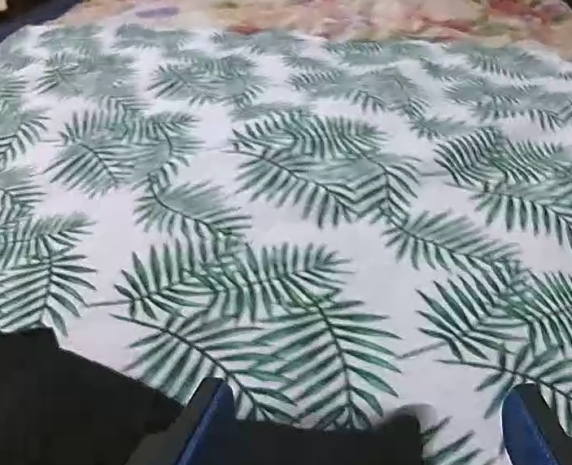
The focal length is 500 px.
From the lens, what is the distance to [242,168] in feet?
1.471

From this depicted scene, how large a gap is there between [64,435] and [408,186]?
32.7 cm

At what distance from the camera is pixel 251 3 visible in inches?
43.36

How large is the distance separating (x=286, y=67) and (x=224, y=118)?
19.7 cm

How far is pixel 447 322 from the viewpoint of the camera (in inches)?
11.75

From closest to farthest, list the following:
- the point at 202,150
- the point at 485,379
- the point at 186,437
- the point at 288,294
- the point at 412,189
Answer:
the point at 186,437, the point at 485,379, the point at 288,294, the point at 412,189, the point at 202,150

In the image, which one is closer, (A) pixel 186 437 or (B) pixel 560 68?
(A) pixel 186 437

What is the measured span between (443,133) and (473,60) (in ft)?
0.948

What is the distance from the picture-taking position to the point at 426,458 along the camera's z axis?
22.6 centimetres

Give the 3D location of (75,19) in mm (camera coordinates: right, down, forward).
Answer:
(-495, -481, 1002)

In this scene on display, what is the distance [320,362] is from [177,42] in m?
0.685

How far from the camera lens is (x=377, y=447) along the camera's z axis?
22.5cm

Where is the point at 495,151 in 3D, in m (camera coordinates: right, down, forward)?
(0.204, -0.082, 0.462)

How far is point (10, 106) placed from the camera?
588mm

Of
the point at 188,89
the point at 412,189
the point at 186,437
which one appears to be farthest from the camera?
the point at 188,89

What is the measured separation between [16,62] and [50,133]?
14.33 inches

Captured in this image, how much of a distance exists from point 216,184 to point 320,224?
0.103 m

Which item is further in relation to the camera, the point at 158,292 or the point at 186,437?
the point at 158,292

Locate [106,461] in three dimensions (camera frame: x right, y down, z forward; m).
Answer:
(-0.092, 0.110, 0.219)

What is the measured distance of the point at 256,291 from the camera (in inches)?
12.99

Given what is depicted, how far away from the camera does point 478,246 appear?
35.6 centimetres

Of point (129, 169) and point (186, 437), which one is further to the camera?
point (129, 169)

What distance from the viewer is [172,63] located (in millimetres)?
709
